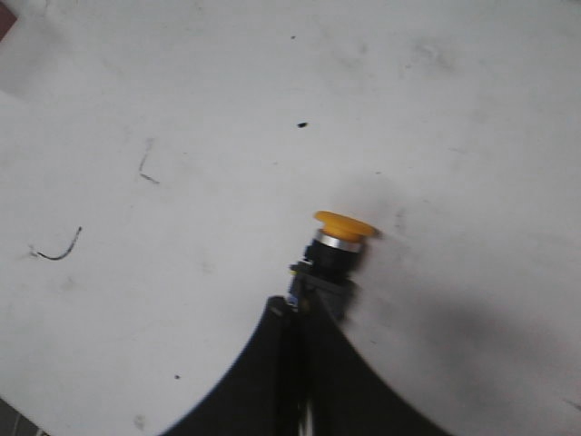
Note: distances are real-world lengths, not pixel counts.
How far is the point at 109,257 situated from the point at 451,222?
232mm

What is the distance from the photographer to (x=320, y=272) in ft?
0.850

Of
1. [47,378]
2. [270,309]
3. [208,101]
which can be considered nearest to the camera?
[270,309]

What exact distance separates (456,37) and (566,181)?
10.4 centimetres

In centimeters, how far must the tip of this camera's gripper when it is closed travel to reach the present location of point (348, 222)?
14.4

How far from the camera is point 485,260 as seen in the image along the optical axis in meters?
0.261

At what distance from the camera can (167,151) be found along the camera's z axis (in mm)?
313

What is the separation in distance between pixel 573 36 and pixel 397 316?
0.189 metres

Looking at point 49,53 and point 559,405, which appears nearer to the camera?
point 559,405

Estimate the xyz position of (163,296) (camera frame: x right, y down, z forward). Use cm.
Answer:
(-8.5, 6.1, 31.0)

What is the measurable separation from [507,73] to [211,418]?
263mm

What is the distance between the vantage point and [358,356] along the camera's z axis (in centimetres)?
8.3

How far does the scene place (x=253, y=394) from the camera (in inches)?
2.85

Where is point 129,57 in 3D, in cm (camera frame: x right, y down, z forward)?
(-11.3, -10.7, 32.2)

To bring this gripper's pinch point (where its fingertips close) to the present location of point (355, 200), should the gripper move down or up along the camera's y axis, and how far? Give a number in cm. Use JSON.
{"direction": "up", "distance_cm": 3.6}

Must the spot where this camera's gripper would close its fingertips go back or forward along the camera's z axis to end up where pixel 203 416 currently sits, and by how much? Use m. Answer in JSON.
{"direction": "back", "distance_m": 0.049}

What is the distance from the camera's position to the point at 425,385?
0.877ft

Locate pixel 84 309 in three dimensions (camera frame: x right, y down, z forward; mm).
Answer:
(-146, 73, 324)

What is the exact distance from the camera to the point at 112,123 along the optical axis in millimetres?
324

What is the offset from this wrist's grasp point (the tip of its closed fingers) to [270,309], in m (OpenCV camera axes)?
(-0.007, -0.008, -0.012)

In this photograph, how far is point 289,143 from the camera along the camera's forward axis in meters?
0.292

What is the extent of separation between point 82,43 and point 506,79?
0.953 feet

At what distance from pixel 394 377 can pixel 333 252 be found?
88mm

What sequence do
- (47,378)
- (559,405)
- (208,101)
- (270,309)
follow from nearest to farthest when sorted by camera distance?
(270,309) < (559,405) < (208,101) < (47,378)

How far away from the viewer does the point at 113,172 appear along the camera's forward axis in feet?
1.056

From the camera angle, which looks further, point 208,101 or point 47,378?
point 47,378

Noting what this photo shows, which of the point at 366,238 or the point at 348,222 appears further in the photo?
the point at 366,238
